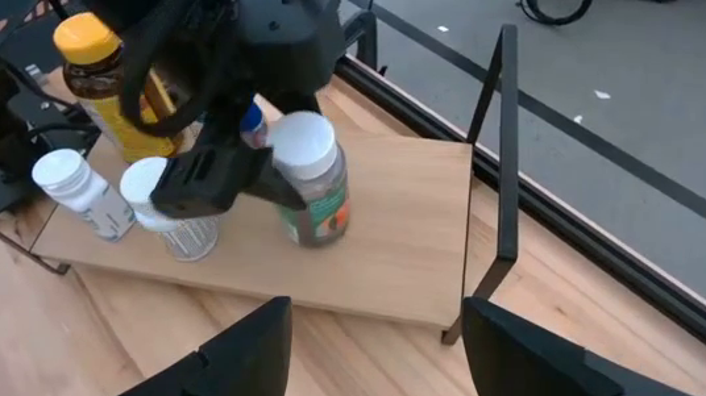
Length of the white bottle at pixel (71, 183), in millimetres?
92 millimeters or so.

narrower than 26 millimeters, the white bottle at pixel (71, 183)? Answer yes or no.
No.

